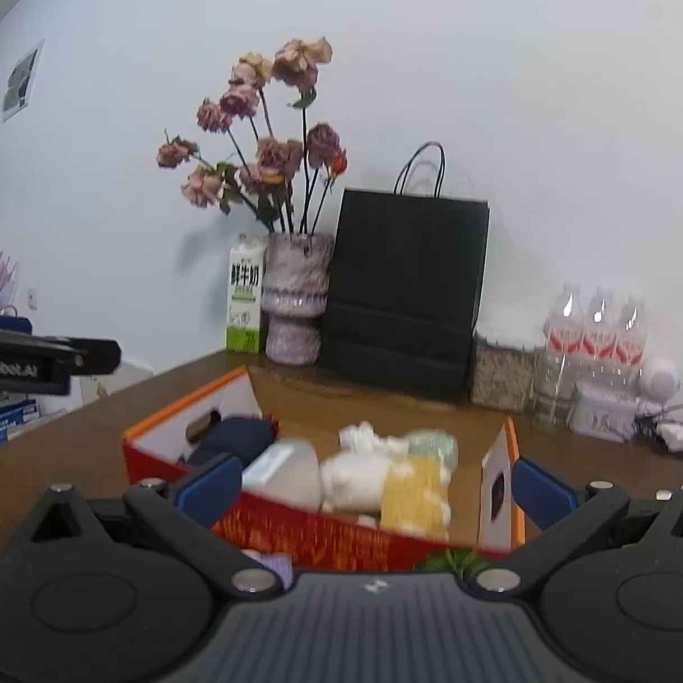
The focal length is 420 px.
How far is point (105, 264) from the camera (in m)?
1.045
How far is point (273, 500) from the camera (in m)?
0.272
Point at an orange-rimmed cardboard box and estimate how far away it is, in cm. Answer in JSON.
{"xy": [321, 532], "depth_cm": 27.1}
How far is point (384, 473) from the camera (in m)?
0.363
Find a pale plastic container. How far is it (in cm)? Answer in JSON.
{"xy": [285, 473], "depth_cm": 31.2}
